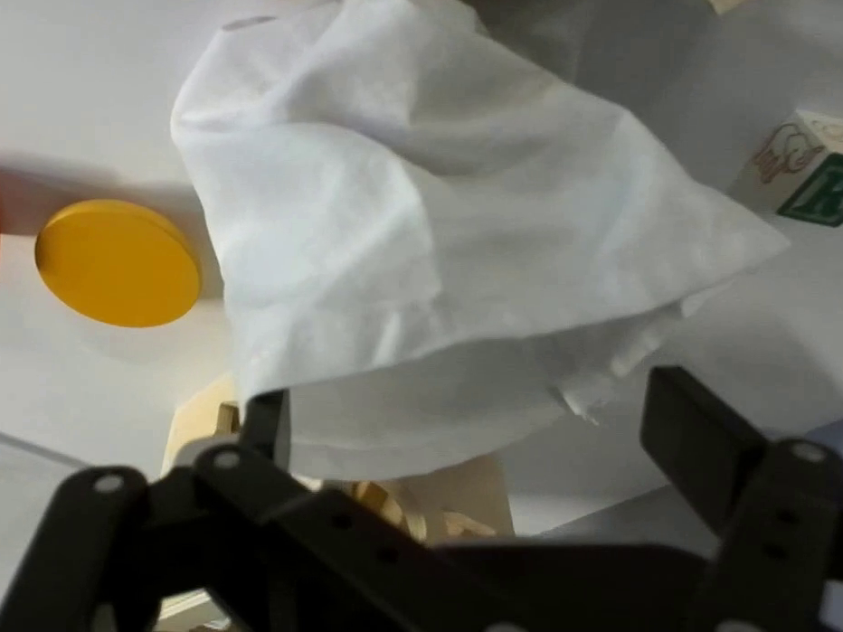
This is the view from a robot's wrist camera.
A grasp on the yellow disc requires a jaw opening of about 0.07m.
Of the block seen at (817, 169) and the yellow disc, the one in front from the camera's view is the block.
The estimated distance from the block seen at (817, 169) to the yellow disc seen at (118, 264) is 0.28m.
